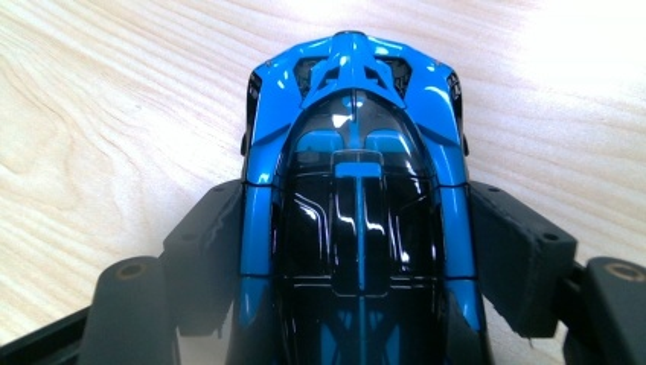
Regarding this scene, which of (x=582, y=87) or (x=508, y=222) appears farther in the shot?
(x=582, y=87)

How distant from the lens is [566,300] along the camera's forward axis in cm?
6.2

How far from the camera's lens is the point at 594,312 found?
0.053 metres

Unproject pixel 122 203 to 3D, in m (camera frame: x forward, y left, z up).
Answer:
(0.126, 0.077, -0.008)

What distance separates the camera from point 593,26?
0.485 ft

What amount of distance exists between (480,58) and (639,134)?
0.215ft

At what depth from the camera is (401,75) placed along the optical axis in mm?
92

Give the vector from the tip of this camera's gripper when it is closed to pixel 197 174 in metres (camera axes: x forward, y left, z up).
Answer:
(0.017, 0.058, 0.010)

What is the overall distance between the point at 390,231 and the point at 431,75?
0.146 ft

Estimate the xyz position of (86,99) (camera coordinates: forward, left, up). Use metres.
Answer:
(0.149, 0.107, 0.037)

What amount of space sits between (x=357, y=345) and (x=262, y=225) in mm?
35

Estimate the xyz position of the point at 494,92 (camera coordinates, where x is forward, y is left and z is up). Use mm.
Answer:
(137, -72, 38)

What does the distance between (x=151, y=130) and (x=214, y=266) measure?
0.097m

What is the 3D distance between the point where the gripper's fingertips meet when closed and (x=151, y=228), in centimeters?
7.3

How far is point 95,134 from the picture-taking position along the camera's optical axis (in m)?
0.141

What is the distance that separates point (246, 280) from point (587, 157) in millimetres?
130

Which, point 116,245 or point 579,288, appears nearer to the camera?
point 579,288

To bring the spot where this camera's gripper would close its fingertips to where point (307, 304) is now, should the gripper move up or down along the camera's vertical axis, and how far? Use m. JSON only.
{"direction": "down", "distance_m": 0.022}

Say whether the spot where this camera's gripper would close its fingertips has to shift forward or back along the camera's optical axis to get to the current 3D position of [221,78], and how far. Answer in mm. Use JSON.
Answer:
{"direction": "forward", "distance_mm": 36}

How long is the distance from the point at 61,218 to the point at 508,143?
0.174m

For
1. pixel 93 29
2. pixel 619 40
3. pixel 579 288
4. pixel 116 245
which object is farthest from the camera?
pixel 93 29

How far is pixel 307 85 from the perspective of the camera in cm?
9.1

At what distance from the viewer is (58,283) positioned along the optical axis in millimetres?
115

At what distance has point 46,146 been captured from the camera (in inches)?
5.49

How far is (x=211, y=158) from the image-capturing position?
13.2 cm

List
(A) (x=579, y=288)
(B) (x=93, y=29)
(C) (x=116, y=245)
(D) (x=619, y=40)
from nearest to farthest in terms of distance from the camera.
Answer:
(A) (x=579, y=288) → (C) (x=116, y=245) → (D) (x=619, y=40) → (B) (x=93, y=29)
